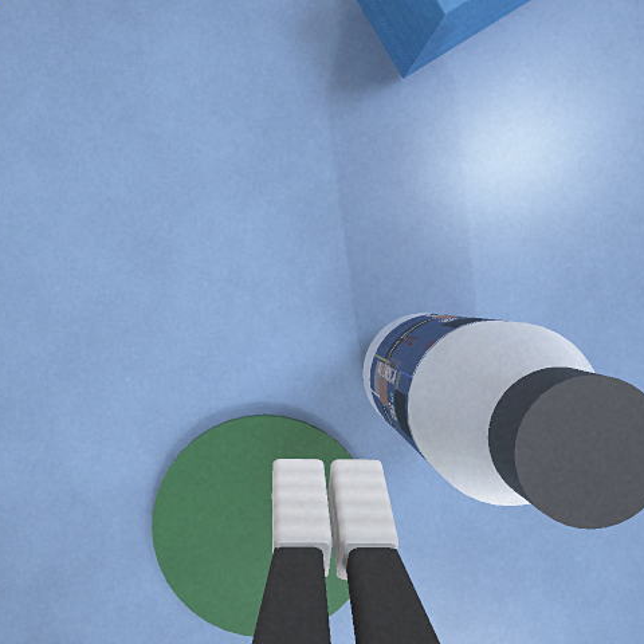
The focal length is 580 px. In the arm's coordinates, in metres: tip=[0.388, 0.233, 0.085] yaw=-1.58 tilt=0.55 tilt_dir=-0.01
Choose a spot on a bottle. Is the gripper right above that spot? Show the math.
Bottle: at (518, 417)
Spot straight below the gripper: (285, 366)
Gap right in the image ≈ 0.041 m
Gap up in the image ≈ 0.004 m
Image right, in the arm's axes = (cos(yaw), sin(yaw)) = (cos(-1.58), sin(-1.58)) = (-0.009, -1.000)
Image up, in the arm's axes = (-sin(yaw), cos(yaw)) = (1.000, -0.009)
Move = gap right · image right + gap up · image up = 0.041 · (-0.009, -1.000) + 0.004 · (1.000, -0.009) = (0.004, -0.041) m
Target = tip + move = (0.388, 0.233) + (0.004, -0.041) = (0.392, 0.192) m
Length of the move = √(0.004² + (-0.041)²) = 0.041 m
Lined up (within 0.02 m)? 0.041 ≥ 0.02, so no
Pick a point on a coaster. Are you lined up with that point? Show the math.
Coaster: at (232, 515)
Spot straight below the gripper: (285, 366)
Gap right in the image ≈ -0.019 m
Gap up in the image ≈ -0.058 m
Image right, in the arm's axes = (cos(yaw), sin(yaw)) = (cos(-1.58), sin(-1.58)) = (-0.009, -1.000)
Image up, in the arm's axes = (-sin(yaw), cos(yaw)) = (1.000, -0.009)
Move = gap right · image right + gap up · image up = -0.019 · (-0.009, -1.000) + (-0.058) · (1.000, -0.009) = (-0.058, 0.020) m
Target = tip + move = (0.388, 0.233) + (-0.058, 0.020) = (0.330, 0.253) m
Length of the move = √((-0.058)² + 0.020²) = 0.061 m
Lined up (within 0.02 m)? 0.061 ≥ 0.02, so no
